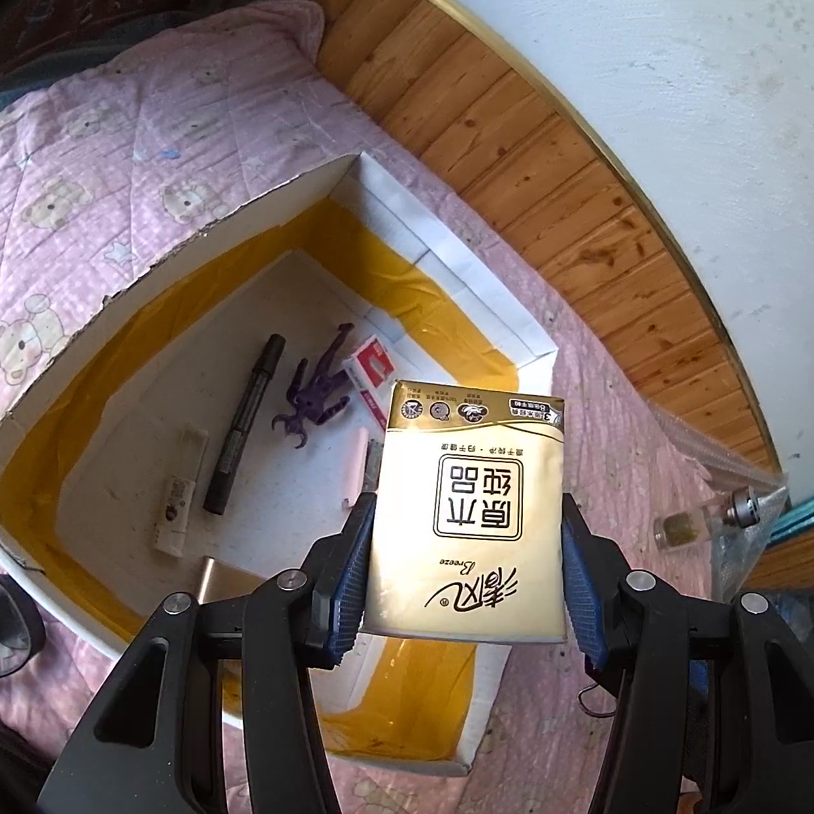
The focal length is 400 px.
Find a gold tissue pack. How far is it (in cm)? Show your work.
Position in the image: (466, 550)
Endpoints: (377, 506), (560, 524)
Span in pixels = √((560 - 377)² + (524 - 506)²) = 184 px
Actual span ≈ 4.9 cm
Distance = focal length × actual span / span in pixels = 400 × 4.9 / 184 = 10.7 cm
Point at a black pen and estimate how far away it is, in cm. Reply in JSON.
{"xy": [215, 500], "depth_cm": 19.8}
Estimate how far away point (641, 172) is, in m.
0.49
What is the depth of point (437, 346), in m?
0.35
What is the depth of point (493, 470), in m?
0.11
